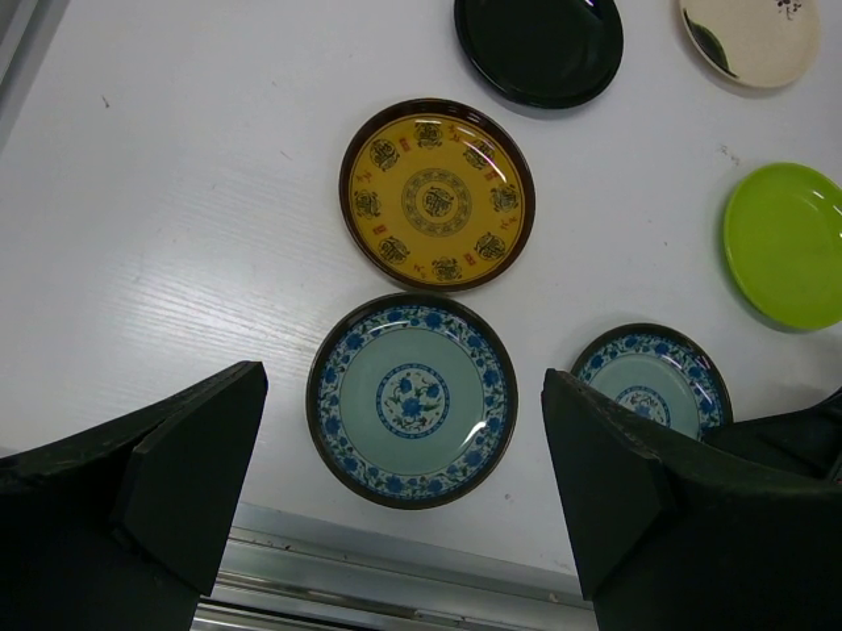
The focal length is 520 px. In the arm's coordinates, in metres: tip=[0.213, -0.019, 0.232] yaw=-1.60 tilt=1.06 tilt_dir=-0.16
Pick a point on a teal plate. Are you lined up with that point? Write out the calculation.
Teal plate: at (413, 388)
Spot straight below the gripper: (343, 394)
Error right in the image ≈ 0.050 m
Error up in the image ≈ 0.004 m
Image right, in the arm's axes = (cos(yaw), sin(yaw)) = (cos(-1.60), sin(-1.60)) = (-0.029, -1.000)
Image up, in the arm's axes = (-sin(yaw), cos(yaw)) = (1.000, -0.029)
Move = error right × image right + error up × image up = 0.050 × (-0.029, -1.000) + 0.004 × (1.000, -0.029) = (0.003, -0.050) m
New position = tip + move = (0.213, -0.019) + (0.003, -0.050) = (0.216, -0.069) m
Distance to move = √(0.003² + (-0.050)²) = 0.050 m
Lined up (within 0.02 m)? 0.050 ≥ 0.02, so no
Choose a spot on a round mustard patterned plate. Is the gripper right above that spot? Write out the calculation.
Round mustard patterned plate: at (437, 189)
Spot straight below the gripper: (343, 394)
Error right in the image ≈ 0.066 m
Error up in the image ≈ 0.156 m
Image right, in the arm's axes = (cos(yaw), sin(yaw)) = (cos(-1.60), sin(-1.60)) = (-0.029, -1.000)
Image up, in the arm's axes = (-sin(yaw), cos(yaw)) = (1.000, -0.029)
Move = error right × image right + error up × image up = 0.066 × (-0.029, -1.000) + 0.156 × (1.000, -0.029) = (0.154, -0.071) m
New position = tip + move = (0.213, -0.019) + (0.154, -0.071) = (0.367, -0.090) m
Distance to move = √(0.154² + (-0.071)²) = 0.170 m
Lined up (within 0.02 m)? 0.170 ≥ 0.02, so no
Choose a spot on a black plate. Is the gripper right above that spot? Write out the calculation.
Black plate: at (550, 53)
Spot straight below the gripper: (343, 394)
Error right in the image ≈ 0.163 m
Error up in the image ≈ 0.286 m
Image right, in the arm's axes = (cos(yaw), sin(yaw)) = (cos(-1.60), sin(-1.60)) = (-0.029, -1.000)
Image up, in the arm's axes = (-sin(yaw), cos(yaw)) = (1.000, -0.029)
Move = error right × image right + error up × image up = 0.163 × (-0.029, -1.000) + 0.286 × (1.000, -0.029) = (0.281, -0.171) m
New position = tip + move = (0.213, -0.019) + (0.281, -0.171) = (0.494, -0.190) m
Distance to move = √(0.281² + (-0.171)²) = 0.329 m
Lined up (within 0.02 m)? 0.329 ≥ 0.02, so no
